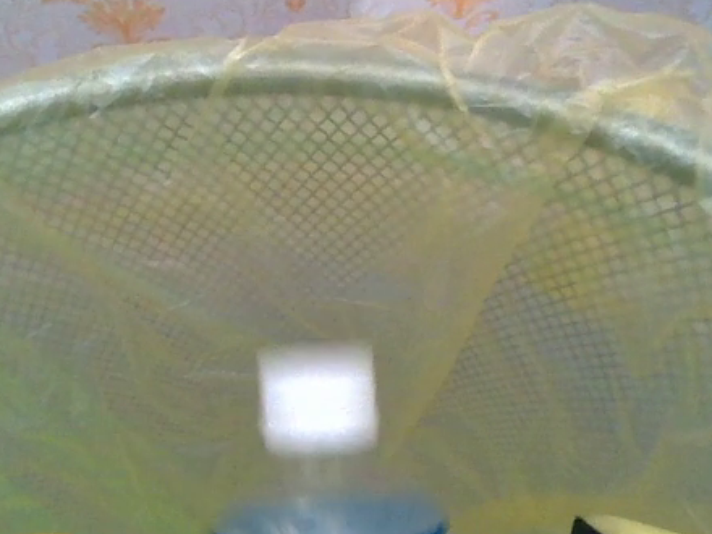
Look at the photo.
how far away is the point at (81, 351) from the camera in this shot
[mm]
168
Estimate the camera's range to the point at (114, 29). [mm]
269
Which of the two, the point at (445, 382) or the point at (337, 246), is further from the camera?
point at (445, 382)
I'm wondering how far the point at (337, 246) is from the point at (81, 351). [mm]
77
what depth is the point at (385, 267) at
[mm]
158
